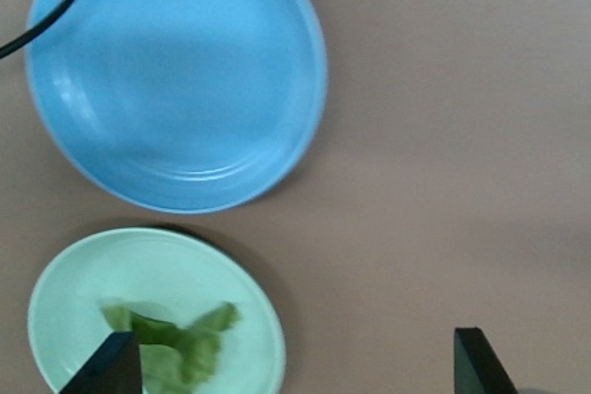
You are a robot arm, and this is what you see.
The blue plate at 179,81 would vanish from the frame earliest under a pan in which direction, left or right?
right
Suppose a robot drags the mint green plate at 172,277 a little to the left. Relative to the image, is that toward the centre or away from the centre?
away from the centre
Of the two sideways gaps around the blue plate at 179,81, is the gap to the left border the smaller one?
yes
